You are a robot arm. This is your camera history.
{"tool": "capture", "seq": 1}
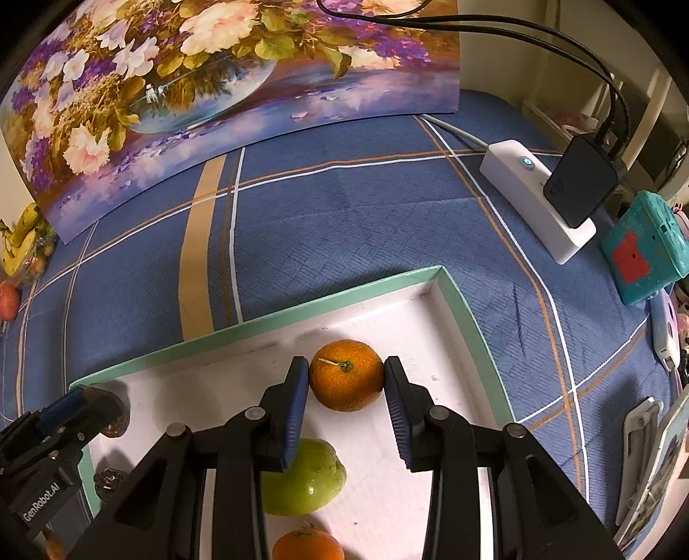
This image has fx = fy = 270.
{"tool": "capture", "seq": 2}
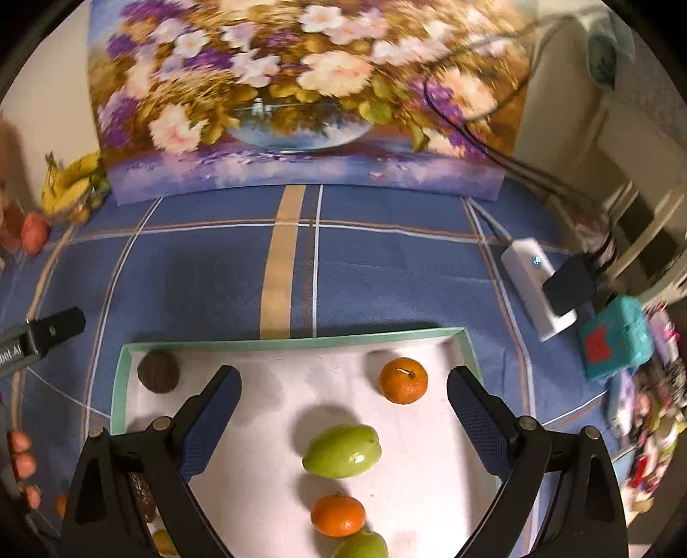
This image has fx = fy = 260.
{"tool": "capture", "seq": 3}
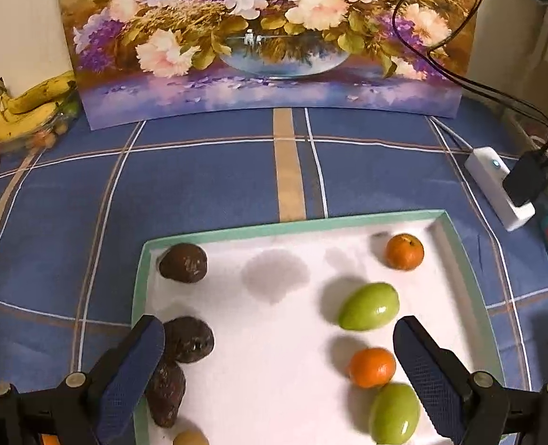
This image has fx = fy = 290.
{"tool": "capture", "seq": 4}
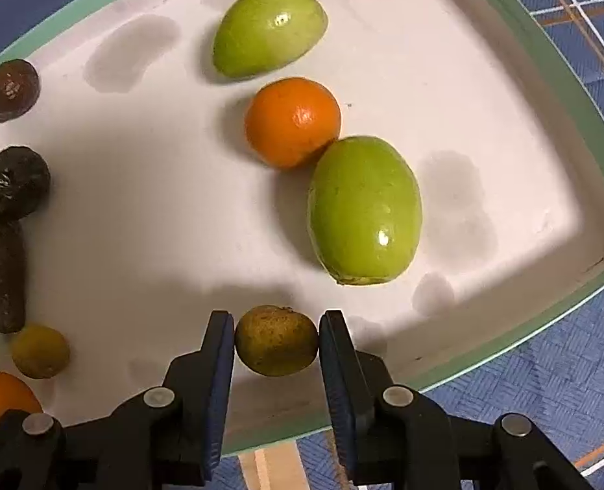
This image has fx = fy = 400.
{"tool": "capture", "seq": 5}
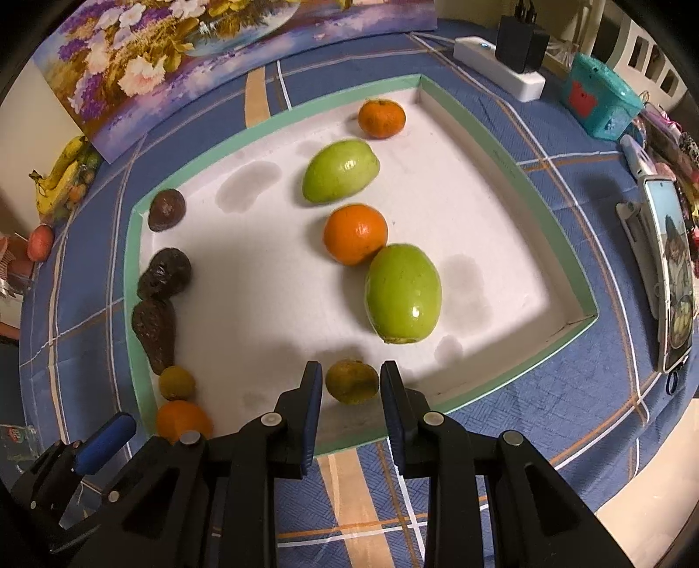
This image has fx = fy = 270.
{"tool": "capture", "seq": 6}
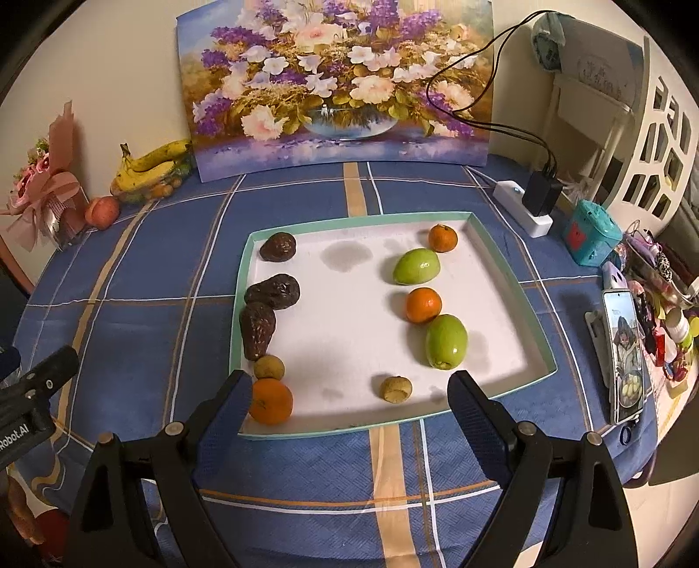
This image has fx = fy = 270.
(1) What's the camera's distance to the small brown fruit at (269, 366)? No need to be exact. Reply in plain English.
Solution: I'd estimate 21 centimeters.
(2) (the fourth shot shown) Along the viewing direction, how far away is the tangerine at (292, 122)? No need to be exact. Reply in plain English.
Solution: It's 13 centimeters away.
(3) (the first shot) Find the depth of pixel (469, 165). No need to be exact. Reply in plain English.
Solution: Roughly 20 centimeters from the viewpoint.
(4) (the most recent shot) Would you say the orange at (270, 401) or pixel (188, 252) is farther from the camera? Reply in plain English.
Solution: Pixel (188, 252), by depth.
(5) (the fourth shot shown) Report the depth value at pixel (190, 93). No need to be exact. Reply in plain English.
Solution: Depth: 17 centimeters.
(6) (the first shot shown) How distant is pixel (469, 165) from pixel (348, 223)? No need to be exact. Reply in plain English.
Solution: ~13 centimeters
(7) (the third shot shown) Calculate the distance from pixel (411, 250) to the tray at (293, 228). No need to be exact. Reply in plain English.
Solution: approx 11 centimeters
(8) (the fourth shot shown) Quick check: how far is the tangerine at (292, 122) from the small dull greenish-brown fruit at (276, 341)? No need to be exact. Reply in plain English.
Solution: 7 centimeters
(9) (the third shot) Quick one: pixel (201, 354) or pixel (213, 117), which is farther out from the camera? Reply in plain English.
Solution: Pixel (213, 117), it's more distant.
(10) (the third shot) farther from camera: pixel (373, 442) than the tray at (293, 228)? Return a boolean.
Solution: False
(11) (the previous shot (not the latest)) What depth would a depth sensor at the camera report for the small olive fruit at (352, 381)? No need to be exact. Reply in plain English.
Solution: Close to 12 centimeters.
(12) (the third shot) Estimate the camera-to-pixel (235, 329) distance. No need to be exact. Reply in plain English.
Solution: Pixel (235, 329) sits about 23 centimeters away.
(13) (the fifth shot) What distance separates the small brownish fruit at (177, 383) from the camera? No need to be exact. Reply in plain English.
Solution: 14 centimeters, roughly.
